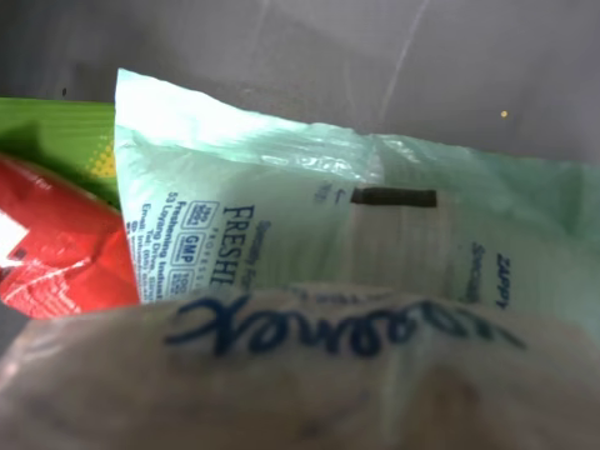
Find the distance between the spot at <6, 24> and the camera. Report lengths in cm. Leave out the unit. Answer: 10.5
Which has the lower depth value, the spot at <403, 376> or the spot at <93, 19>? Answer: spot at <403, 376>
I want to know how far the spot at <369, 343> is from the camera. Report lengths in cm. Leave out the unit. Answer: 7.1
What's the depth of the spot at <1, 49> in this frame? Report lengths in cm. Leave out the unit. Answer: 10.6
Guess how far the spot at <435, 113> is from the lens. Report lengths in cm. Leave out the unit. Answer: 11.6
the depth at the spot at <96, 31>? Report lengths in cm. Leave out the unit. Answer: 10.6
